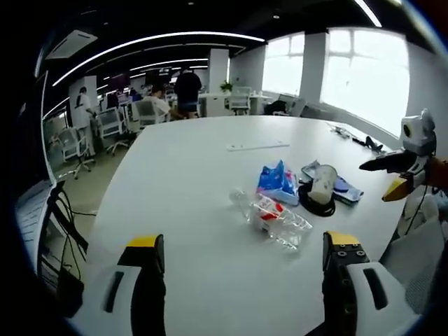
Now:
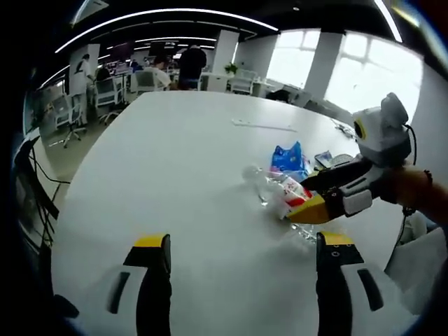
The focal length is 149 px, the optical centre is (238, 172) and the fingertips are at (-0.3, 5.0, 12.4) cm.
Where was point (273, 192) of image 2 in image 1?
[252, 211]
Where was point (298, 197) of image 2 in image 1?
[268, 213]
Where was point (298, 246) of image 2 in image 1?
[279, 251]
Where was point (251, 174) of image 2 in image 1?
[236, 197]
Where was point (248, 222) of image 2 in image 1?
[235, 235]
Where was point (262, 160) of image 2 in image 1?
[252, 180]
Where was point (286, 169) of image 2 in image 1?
[270, 188]
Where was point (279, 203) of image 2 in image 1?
[256, 218]
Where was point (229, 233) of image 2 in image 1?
[220, 244]
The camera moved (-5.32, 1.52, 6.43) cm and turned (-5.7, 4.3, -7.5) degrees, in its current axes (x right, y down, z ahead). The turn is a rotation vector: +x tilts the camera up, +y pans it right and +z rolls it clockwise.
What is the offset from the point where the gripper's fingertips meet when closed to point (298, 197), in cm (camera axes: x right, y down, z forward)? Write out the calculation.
Same point in image 1: (268, 213)
Lens distortion: small
Corrected for the turn = (268, 213) rotated by (5.7, -4.3, 7.5) degrees = (252, 200)
Disparity in x = 252 - 298 = -46 px
Pixels from centre = 252 - 238 = 14 px
Depth = (focal length × move right - pixels from centre × move ahead) / disparity = (149 × (-5.32) - 14 × 6.43) / (-46) = (-792.68 - 90.02) / (-46) = -882.7 / (-46) = 19.2 cm
Right of the camera ≈ 8.2 cm
Down from the camera ≈ 3.4 cm
Offset = (right, down, depth) - fingertips = (8.2, 3.4, 19.2) - (-0.3, 5.0, 12.4) = (8.5, -1.6, 6.8) cm
Between the fingers? no
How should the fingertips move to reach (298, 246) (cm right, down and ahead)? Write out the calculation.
Same point in image 1: (279, 251)
Lens distortion: too large to triangulate
Depth ≈ 18.6 cm
Right of the camera ≈ 8.7 cm
Down from the camera ≈ 10.7 cm
Offset = (right, down, depth) - fingertips = (8.7, 10.7, 18.6) - (-0.3, 5.0, 12.4) = (9.0, 5.7, 6.2) cm
Between the fingers? no
